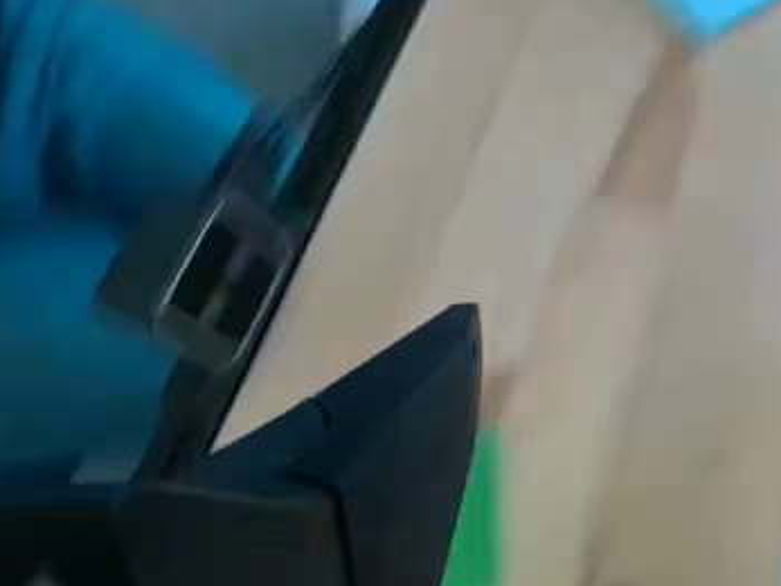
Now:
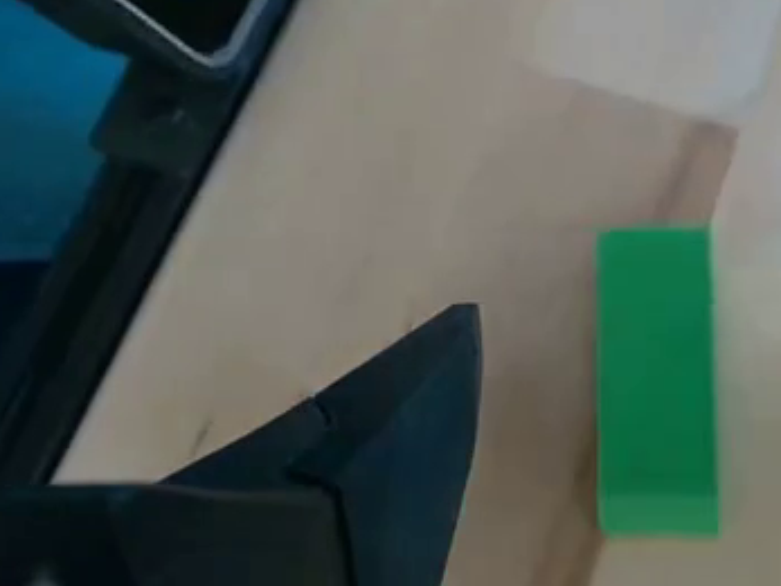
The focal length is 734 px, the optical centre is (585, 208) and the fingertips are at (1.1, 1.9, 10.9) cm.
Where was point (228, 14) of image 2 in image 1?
[240, 334]
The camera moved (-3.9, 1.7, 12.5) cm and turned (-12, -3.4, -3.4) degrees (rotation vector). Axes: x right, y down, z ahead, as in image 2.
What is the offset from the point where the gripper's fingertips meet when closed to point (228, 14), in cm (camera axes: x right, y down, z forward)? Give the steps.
Same point in image 1: (240, 334)
Lens distortion: small
Without the rotation = (240, 334) rotated by (12, 3.4, 3.4) degrees = (293, 159)
Shift in y = 159 - 14 = 145 px
Pixels from centre = 159 - 208 = -49 px
Depth = (focal length · move down - pixels from centre · move ahead) / shift = (734 · 1.7 - (-49) · 12.5) / 145 = (1247.8 - (-612.5)) / 145 = 1860.3 / 145 = 12.8 cm
Right of the camera = (x - centre x) · depth / focal length = (228 - 585) · 12.8 / 734 = -6.2 cm
Down from the camera = (y - centre y) · depth / focal length = (14 - 208) · 12.8 / 734 = -3.4 cm
From the fingertips = (right, down, depth) - fingertips = (-6.2, -3.4, 12.8) - (1.1, 1.9, 10.9) = (-7.3, -5.3, 1.9) cm
Between the fingers? no
